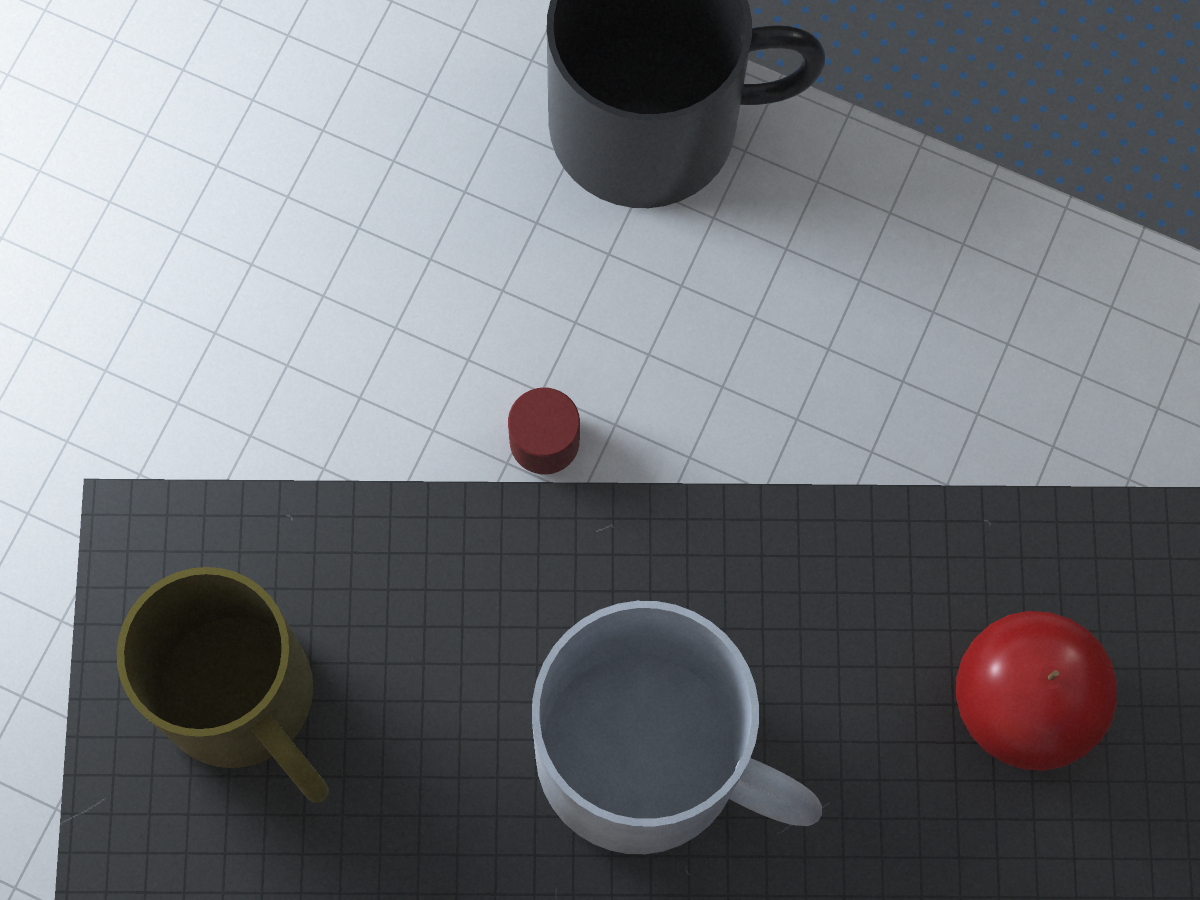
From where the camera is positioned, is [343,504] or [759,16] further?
[759,16]

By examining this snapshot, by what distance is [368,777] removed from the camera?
1.00m

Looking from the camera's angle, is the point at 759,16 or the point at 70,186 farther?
the point at 759,16

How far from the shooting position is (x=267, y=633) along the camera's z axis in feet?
3.31

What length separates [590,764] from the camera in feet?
3.27

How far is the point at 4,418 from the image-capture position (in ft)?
3.41

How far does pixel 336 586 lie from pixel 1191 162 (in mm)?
1319

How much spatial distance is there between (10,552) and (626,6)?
14.85 inches

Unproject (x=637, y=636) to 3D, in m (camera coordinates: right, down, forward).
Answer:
(0.016, 0.079, 0.968)

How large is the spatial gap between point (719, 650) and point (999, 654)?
0.12m

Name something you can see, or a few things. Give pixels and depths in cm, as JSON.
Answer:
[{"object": "cylinder", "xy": [544, 430], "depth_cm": 100.9}]

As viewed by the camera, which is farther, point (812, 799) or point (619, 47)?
point (619, 47)

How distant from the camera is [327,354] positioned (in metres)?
1.05

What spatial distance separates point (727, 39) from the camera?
104.2 centimetres

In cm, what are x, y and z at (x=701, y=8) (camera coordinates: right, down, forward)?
(4.7, -20.3, 104.4)

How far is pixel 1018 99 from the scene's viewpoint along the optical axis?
2.12 meters

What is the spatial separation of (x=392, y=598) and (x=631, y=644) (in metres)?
0.11

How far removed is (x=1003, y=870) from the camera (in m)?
0.99
